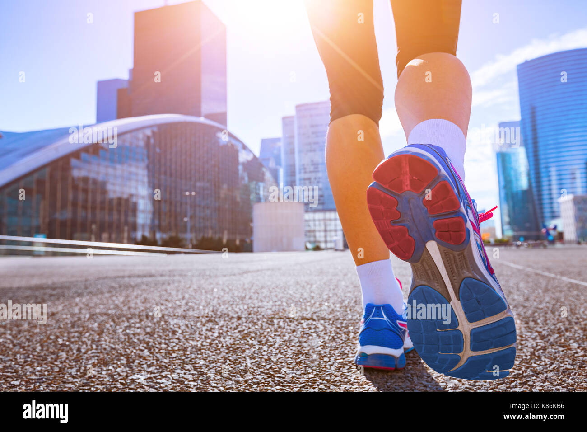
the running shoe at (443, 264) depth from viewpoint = 55.6 cm.
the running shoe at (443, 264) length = 27.9 cm.
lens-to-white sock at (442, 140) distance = 56.4 cm.
